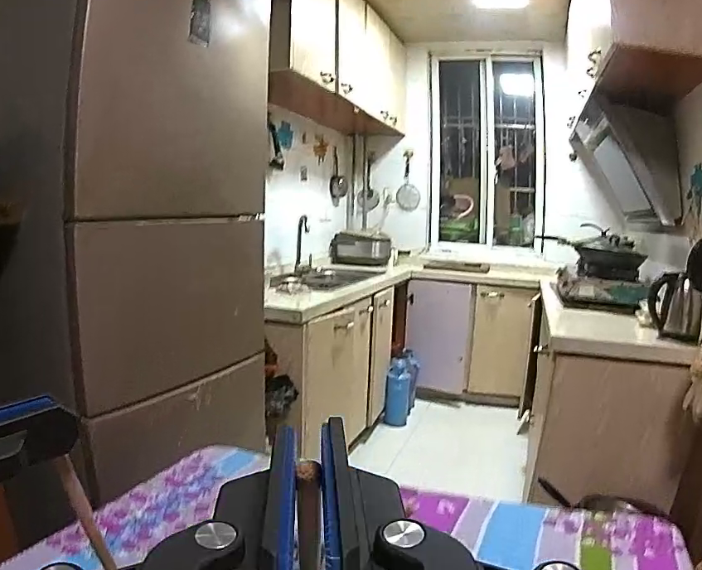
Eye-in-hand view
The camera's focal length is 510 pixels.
Need depth of the surface at x=587, y=145 from the camera.

about 2.42 m

Does the surface at x=628, y=258 sit beyond the 4 m mark from the camera?

no

Is the surface at x=421, y=143 less than 1 m away from where the picture was taken?

no

Along the viewing direction, how far away is the surface at x=362, y=493?

about 0.09 m

Which one is farther, camera-wise: the surface at x=312, y=446 or the surface at x=206, y=422?

the surface at x=312, y=446

